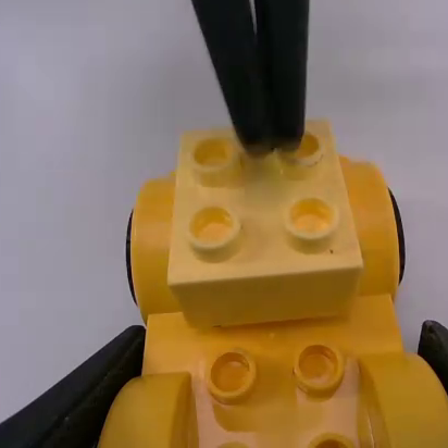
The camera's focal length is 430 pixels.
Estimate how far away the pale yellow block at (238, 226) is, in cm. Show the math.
Actual size ≈ 3.2 cm
Endpoints: (171, 232), (353, 216)
Apparent size = √((353 - 171)² + (232 - 216)²) = 183 px
Depth = focal length × actual size / apparent size = 430 × 3.2 / 183 = 7.5 cm
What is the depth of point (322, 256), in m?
0.071
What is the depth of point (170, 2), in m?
0.202
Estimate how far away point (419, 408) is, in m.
0.066
